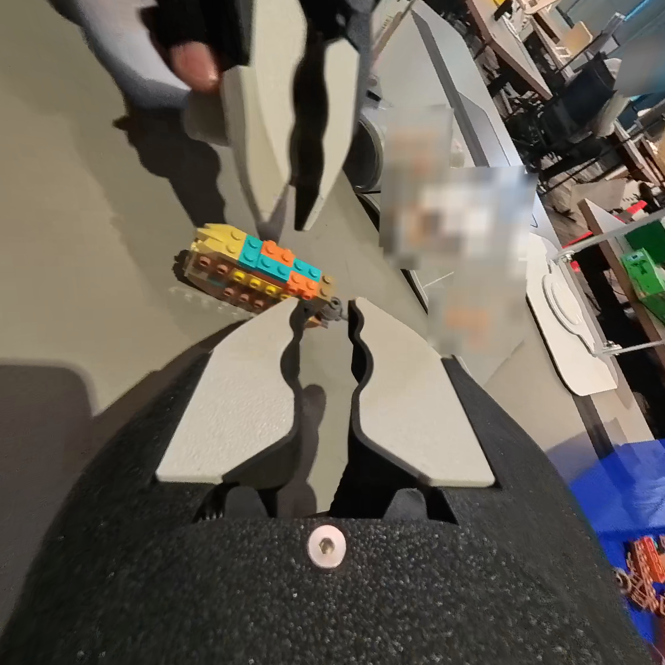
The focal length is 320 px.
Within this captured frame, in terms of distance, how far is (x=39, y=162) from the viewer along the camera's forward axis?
14.3 cm

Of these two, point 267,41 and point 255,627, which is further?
point 267,41

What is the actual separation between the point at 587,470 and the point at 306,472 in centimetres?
30.0

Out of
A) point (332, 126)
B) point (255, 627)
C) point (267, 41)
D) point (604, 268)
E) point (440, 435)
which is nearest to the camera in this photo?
point (255, 627)

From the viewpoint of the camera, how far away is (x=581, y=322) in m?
0.416

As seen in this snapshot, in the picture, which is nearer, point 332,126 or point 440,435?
point 440,435

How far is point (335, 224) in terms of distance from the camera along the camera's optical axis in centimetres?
24.1

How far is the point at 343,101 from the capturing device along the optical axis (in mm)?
157

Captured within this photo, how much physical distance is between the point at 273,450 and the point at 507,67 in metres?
2.751

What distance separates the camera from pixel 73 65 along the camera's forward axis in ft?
0.552

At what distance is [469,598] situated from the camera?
4.7 centimetres

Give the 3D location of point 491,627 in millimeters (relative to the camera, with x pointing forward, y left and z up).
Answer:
(44, -21, -39)

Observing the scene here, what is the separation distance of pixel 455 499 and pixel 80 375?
0.455ft

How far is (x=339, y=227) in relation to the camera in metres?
0.243

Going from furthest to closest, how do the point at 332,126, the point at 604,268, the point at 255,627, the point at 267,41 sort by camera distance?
1. the point at 604,268
2. the point at 332,126
3. the point at 267,41
4. the point at 255,627

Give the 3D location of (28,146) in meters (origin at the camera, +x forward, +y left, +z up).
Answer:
(0.143, 0.140, 0.086)

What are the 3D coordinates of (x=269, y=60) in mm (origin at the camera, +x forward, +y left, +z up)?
(117, 24, 102)

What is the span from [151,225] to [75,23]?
138 mm

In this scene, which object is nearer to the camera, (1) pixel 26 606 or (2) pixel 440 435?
(1) pixel 26 606

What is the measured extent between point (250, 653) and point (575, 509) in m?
0.059

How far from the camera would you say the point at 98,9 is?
19.0 centimetres

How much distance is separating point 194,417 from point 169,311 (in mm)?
95

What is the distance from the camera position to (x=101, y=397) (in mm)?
127
